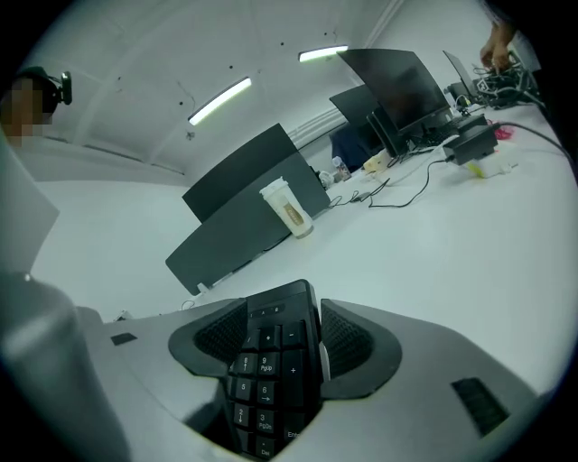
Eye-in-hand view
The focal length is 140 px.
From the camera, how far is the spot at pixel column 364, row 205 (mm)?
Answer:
about 341 millimeters
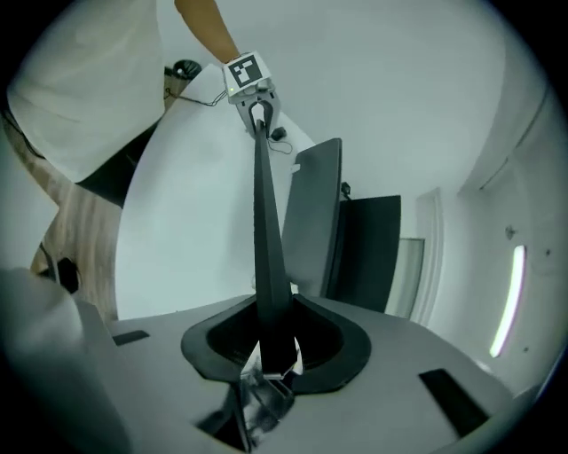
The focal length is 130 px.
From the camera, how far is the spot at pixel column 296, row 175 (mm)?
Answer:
about 651 millimeters
